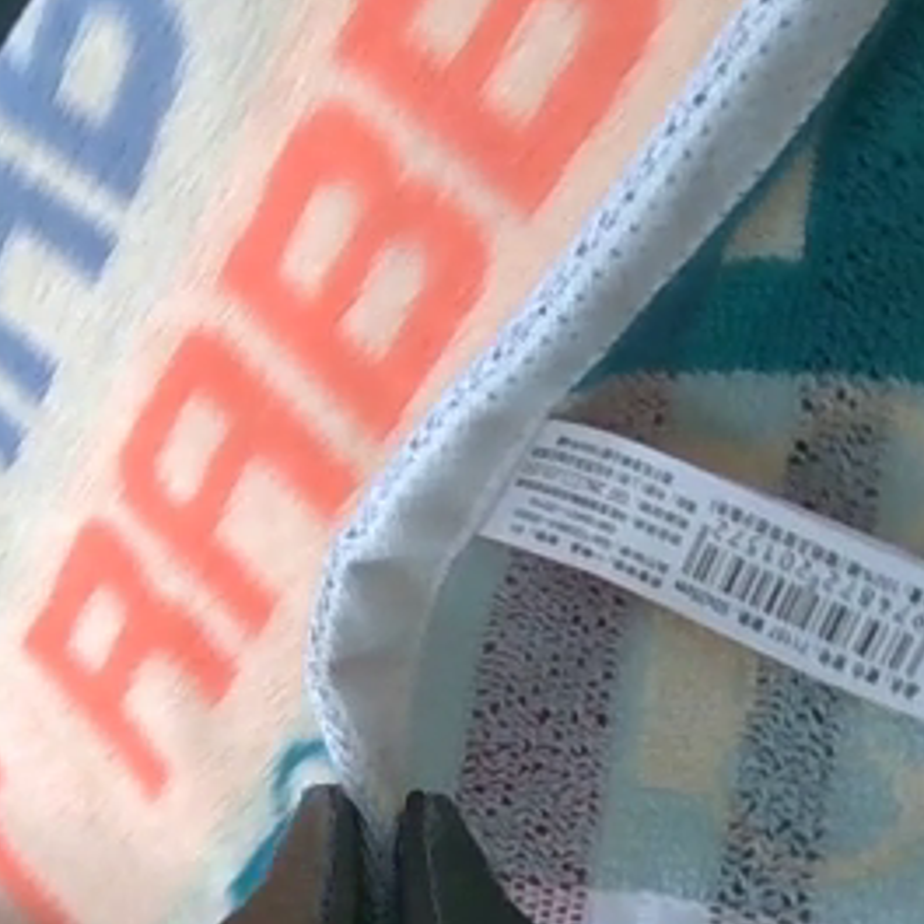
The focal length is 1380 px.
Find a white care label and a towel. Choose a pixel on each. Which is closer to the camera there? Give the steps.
White care label: pixel (761, 572), depth ≈ 16.5 cm
Towel: pixel (351, 57), depth ≈ 19.3 cm
Comparison: 16.5 < 19.3
Answer: white care label
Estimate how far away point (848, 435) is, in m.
0.16
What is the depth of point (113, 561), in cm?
24.2
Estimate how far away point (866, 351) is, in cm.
16.1
